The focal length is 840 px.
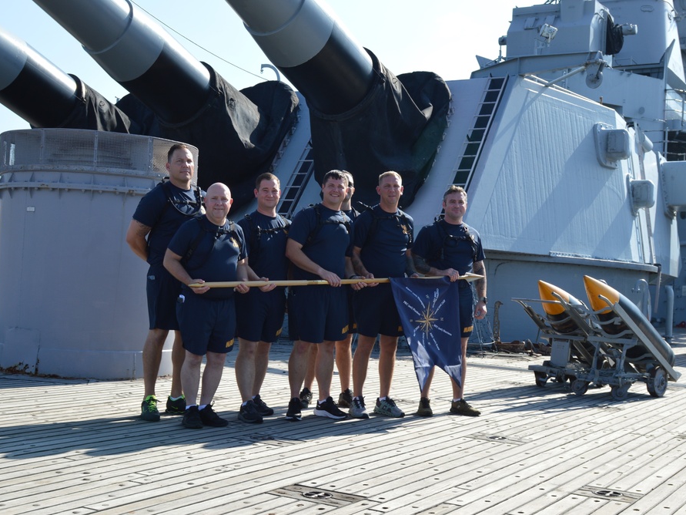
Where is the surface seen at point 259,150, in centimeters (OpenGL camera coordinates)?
(-127, 161, -1269)

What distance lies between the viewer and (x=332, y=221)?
18.4ft

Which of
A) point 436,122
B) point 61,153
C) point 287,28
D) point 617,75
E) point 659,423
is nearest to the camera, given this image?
point 659,423

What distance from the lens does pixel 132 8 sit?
9.24 meters

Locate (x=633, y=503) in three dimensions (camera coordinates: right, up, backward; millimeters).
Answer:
(1257, -1062, -3666)

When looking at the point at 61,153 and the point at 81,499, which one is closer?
the point at 81,499

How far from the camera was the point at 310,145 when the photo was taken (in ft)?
45.3

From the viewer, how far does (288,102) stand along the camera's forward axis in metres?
13.5

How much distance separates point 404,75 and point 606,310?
6001 mm

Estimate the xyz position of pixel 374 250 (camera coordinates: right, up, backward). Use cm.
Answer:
(22, 5, -597)

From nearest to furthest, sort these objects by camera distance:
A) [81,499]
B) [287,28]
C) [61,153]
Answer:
1. [81,499]
2. [61,153]
3. [287,28]

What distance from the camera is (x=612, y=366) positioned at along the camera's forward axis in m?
8.32

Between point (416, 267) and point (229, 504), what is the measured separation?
3223mm

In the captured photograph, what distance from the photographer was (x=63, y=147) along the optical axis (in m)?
7.19

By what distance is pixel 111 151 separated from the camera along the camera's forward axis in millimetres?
7240

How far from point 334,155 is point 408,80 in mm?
1935

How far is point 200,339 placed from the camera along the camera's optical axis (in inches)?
198

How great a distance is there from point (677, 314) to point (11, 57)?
18.3 metres

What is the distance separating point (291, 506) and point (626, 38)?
23504 mm

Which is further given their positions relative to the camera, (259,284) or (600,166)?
(600,166)

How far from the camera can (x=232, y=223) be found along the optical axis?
5.36 metres

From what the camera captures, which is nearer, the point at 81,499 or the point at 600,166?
the point at 81,499

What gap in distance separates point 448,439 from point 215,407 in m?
1.75
